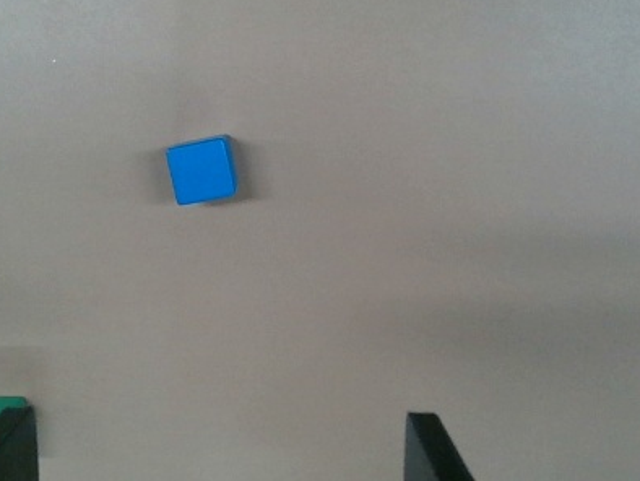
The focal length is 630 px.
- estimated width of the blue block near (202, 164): 5.4 cm
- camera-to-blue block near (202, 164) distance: 52.3 cm
